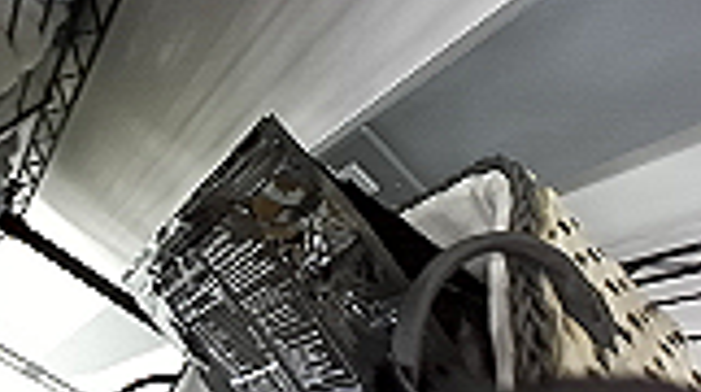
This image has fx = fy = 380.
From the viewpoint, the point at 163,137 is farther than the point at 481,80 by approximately 6.4 inches.
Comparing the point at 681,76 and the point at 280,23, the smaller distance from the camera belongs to the point at 681,76.
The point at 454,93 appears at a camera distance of 10.8 inches.
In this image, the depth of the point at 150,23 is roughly 13.4 inches.
